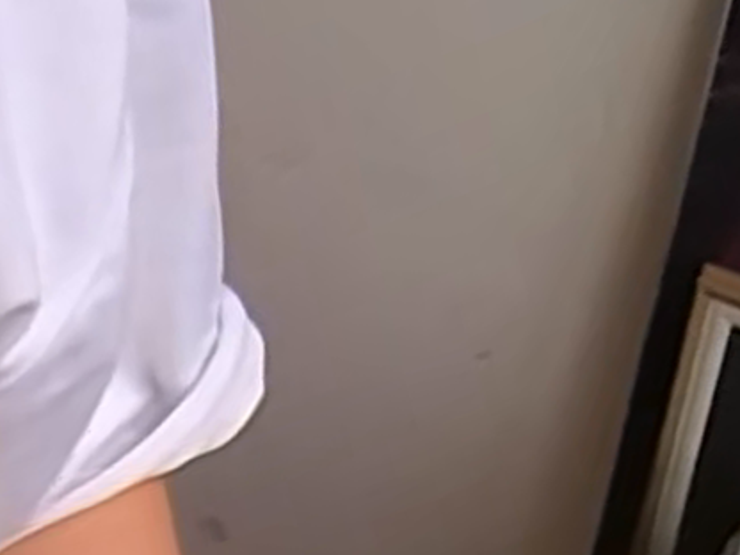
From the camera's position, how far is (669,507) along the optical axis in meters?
1.04

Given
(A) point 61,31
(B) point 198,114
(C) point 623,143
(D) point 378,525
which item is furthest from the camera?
(D) point 378,525

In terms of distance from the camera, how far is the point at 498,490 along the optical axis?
1.27 metres

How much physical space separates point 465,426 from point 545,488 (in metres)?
0.14

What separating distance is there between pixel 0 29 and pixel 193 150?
99mm

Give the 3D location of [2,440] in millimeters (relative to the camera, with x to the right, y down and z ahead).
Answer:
(-79, 35, 302)

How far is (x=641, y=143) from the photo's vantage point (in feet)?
3.53

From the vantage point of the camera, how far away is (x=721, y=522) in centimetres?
100.4

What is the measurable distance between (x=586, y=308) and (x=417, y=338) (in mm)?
274

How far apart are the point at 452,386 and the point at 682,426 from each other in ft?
1.14

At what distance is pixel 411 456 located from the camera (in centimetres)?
139.4

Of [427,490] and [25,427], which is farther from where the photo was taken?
[427,490]

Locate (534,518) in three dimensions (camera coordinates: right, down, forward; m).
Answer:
(0.149, 0.218, 1.231)

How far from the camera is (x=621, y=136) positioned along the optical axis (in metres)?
1.11

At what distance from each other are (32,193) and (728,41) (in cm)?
76.4

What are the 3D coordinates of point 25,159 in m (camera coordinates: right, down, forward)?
(-0.065, -0.022, 0.264)

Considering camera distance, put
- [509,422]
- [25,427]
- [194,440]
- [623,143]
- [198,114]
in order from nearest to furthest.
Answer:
[25,427]
[198,114]
[194,440]
[623,143]
[509,422]

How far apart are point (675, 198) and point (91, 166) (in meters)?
0.78

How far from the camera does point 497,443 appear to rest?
1.28m

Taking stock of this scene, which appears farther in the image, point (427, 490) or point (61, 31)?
point (427, 490)

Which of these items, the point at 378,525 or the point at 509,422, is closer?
the point at 509,422

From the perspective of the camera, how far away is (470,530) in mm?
1313

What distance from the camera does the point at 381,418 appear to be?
1.43 m
